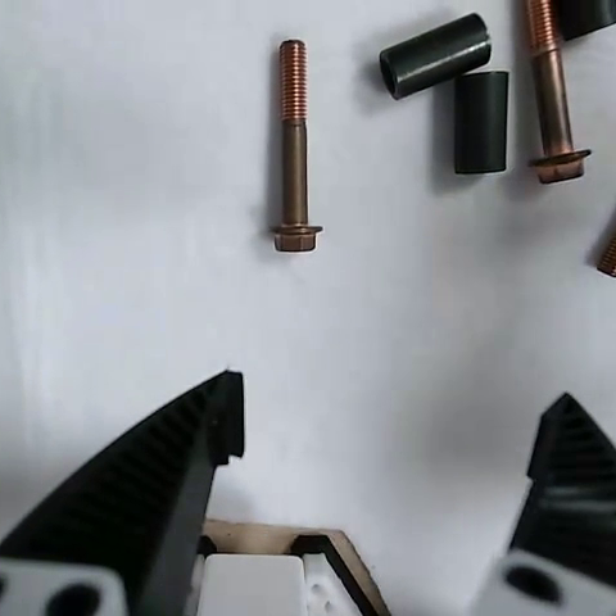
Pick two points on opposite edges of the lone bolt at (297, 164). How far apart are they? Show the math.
Real size ≈ 7.5 cm
Edge pixels: (297, 40), (297, 252)
Apparent size = 252 − 40 = 212 px
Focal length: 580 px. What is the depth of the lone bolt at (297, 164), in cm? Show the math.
Depth = focal length × real size ÷ apparent size = 580 × 7.5 ÷ 212 = 20.5 cm
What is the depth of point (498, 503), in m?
0.25
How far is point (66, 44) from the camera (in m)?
0.21
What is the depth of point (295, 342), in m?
0.24
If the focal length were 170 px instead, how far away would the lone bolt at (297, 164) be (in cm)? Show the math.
Depth = focal length × real size ÷ apparent size = 170 × 7.5 ÷ 212 = 6.0 cm
